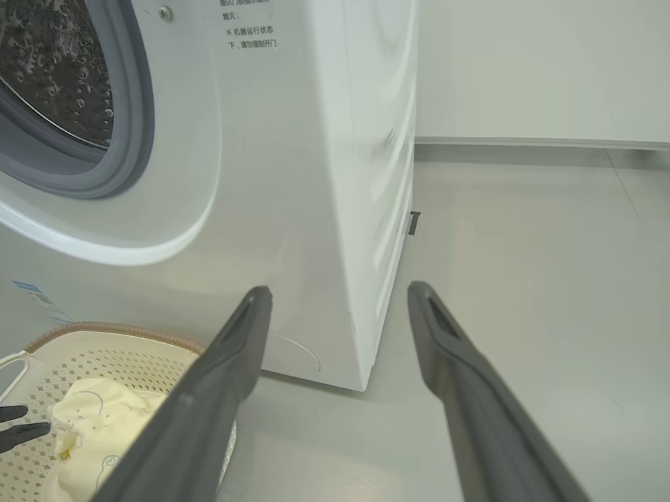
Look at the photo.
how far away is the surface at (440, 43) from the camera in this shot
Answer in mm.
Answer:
696 mm
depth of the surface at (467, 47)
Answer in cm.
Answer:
69.1 cm
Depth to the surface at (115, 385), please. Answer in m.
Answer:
0.431 m
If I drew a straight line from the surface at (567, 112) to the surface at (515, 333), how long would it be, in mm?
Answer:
526 mm
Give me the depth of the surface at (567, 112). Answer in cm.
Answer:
72.6 cm
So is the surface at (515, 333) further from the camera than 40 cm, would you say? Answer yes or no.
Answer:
yes
